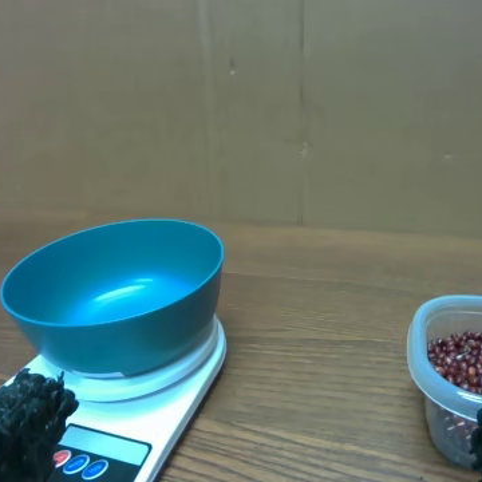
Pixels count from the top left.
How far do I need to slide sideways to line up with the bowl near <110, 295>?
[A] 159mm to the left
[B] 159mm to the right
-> [A] 159mm to the left
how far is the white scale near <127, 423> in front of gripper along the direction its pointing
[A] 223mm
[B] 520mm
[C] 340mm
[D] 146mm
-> [D] 146mm
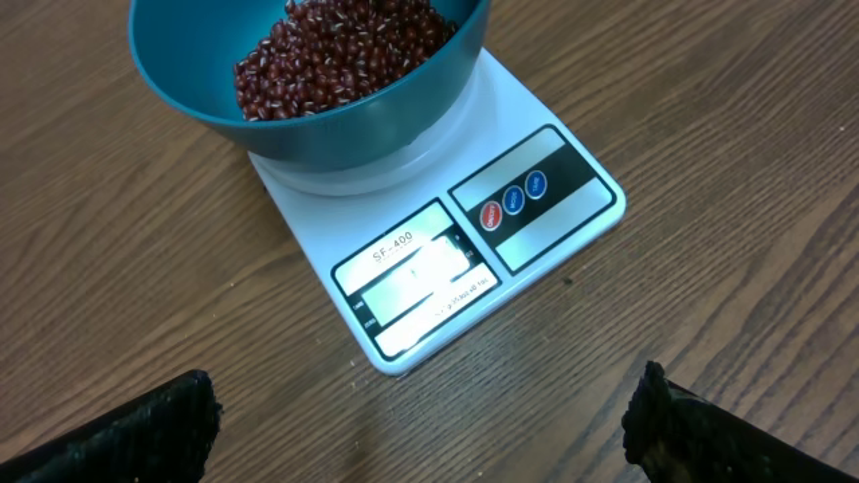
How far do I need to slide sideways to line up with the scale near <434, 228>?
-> 2mm to the right
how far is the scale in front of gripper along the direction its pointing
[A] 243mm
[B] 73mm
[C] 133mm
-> [C] 133mm
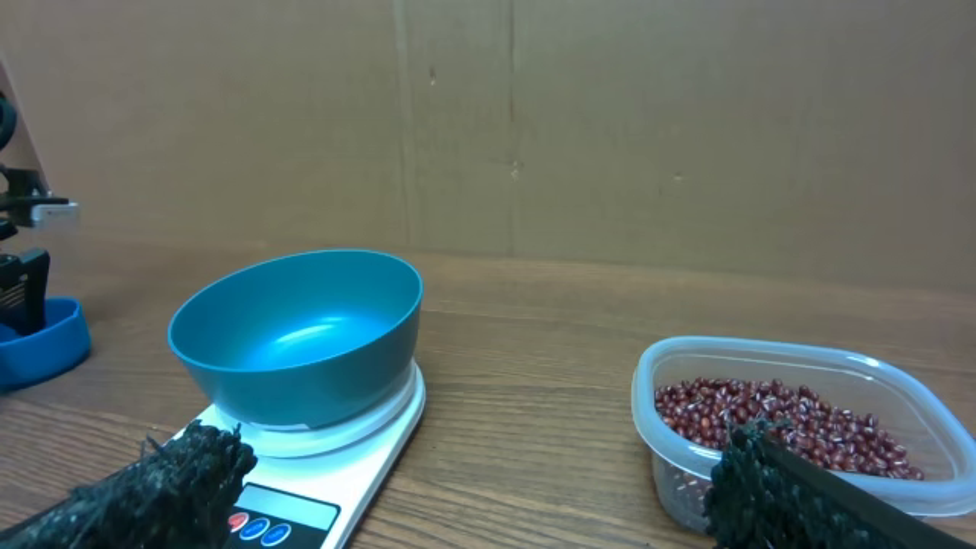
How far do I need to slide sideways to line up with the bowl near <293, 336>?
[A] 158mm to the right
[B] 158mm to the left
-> [B] 158mm to the left
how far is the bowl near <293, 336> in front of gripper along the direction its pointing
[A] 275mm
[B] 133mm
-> [A] 275mm
